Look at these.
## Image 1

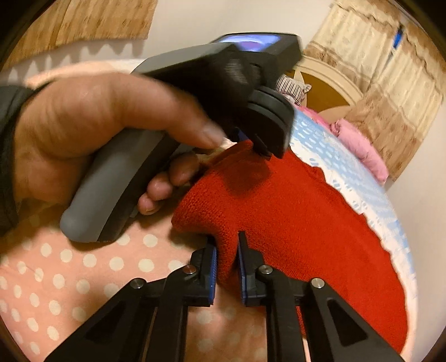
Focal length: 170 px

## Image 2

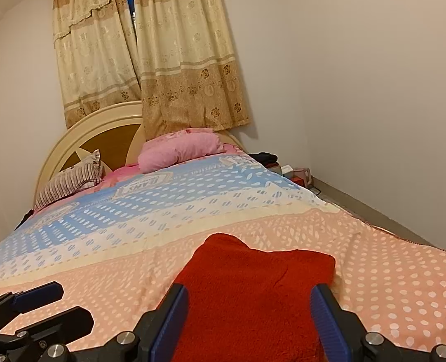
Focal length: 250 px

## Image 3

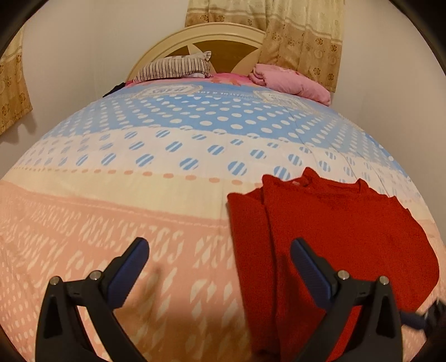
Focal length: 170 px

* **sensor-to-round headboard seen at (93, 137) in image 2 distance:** 1.881 m.
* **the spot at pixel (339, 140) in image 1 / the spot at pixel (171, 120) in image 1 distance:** 1.203 m.
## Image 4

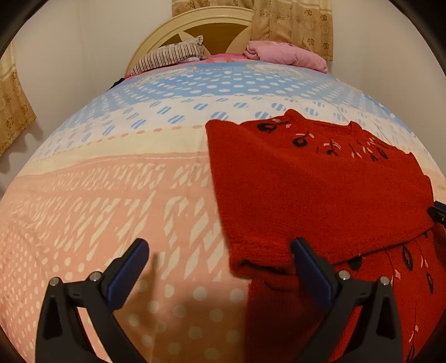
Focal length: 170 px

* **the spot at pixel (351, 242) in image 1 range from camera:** 0.182 m.
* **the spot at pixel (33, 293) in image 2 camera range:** 0.184 m.
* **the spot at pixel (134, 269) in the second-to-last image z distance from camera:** 0.085 m.
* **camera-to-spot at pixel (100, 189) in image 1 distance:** 0.078 m.
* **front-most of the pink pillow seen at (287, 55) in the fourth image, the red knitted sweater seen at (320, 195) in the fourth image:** The red knitted sweater.
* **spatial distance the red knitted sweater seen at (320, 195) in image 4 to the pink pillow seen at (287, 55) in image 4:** 1.149 m.
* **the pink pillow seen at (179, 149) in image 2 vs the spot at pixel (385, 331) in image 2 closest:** The spot at pixel (385, 331) in image 2.
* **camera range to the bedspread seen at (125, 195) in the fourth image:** 0.164 m.
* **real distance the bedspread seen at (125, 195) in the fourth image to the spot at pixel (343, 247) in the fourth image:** 0.205 m.
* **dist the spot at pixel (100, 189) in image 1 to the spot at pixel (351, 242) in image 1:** 0.275 m.
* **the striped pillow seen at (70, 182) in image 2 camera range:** 1.670 m.
